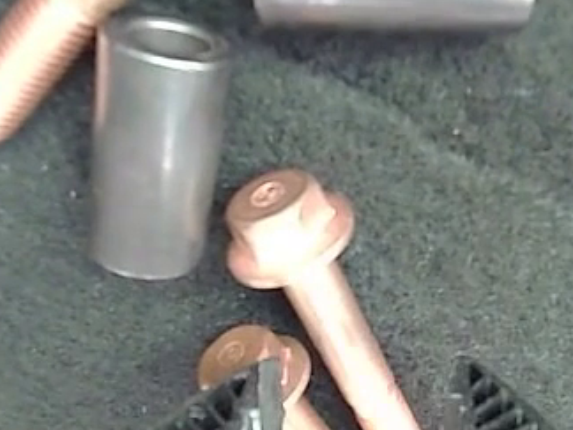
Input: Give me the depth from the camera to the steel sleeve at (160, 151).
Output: 11.8 centimetres.
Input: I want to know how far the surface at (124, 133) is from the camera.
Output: 11.7 centimetres.
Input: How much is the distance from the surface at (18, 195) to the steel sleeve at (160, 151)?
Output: 3.4 centimetres.
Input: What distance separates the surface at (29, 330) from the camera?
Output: 15.1 centimetres.
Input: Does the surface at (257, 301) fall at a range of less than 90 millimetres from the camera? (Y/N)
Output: N.
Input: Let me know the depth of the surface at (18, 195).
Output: 13.8 centimetres.
